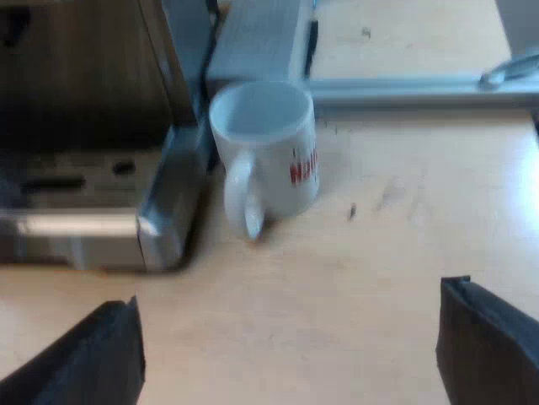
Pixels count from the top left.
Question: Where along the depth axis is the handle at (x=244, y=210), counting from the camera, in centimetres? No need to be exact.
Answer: Approx. 38 centimetres

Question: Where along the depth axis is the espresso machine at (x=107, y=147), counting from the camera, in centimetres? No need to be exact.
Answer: Approx. 45 centimetres

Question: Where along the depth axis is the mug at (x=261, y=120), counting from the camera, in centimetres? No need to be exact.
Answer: Approx. 44 centimetres

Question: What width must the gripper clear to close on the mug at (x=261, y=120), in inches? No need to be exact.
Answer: Approx. 3 inches

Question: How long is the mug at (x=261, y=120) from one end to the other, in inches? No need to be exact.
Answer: Approx. 5 inches

